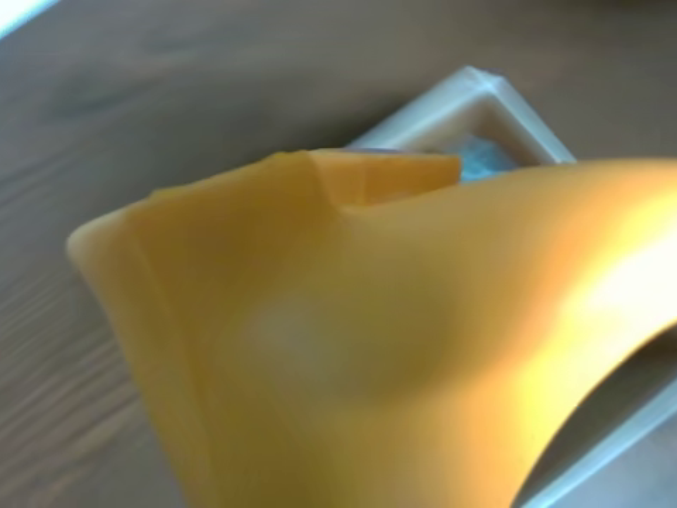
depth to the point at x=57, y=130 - 37 cm
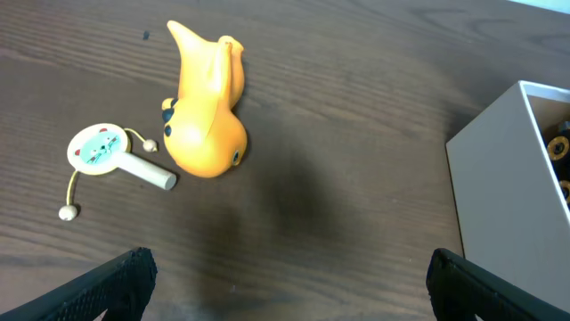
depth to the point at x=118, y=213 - 24 cm
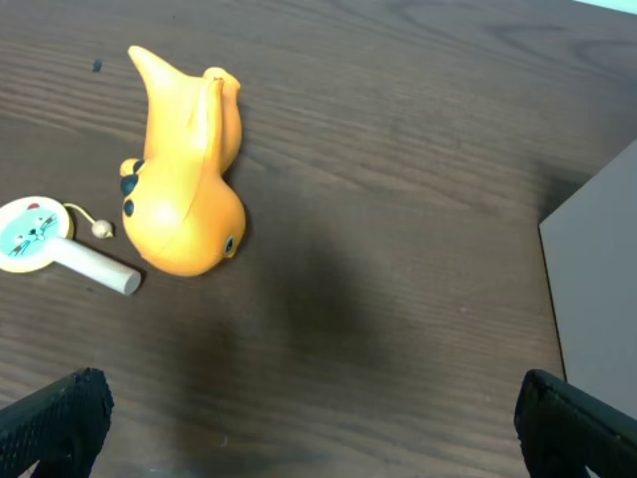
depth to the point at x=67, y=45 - 35 cm
